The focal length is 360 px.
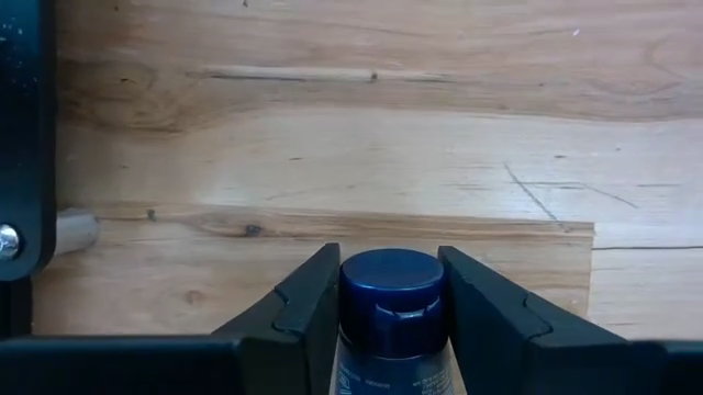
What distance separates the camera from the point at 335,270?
8.7 centimetres

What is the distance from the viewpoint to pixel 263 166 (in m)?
0.115

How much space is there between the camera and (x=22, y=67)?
0.091 metres

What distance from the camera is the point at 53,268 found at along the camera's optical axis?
119 mm

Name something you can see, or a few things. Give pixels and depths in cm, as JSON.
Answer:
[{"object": "small bottle", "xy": [391, 328], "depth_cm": 8.1}]

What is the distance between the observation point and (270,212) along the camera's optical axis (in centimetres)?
11.7

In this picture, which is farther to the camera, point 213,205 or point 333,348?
point 213,205

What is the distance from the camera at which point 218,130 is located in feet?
0.373

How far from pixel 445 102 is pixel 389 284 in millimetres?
63

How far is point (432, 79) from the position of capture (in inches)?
4.44

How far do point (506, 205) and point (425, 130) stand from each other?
0.037m

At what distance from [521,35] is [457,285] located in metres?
0.083

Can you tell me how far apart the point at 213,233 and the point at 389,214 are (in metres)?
0.058

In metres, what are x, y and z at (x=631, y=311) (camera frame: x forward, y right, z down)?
(0.122, 0.096, 0.038)

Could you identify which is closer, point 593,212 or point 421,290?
point 421,290

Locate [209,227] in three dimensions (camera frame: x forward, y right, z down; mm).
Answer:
(118, -48, 9)

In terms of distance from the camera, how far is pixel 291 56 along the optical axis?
11.2 cm
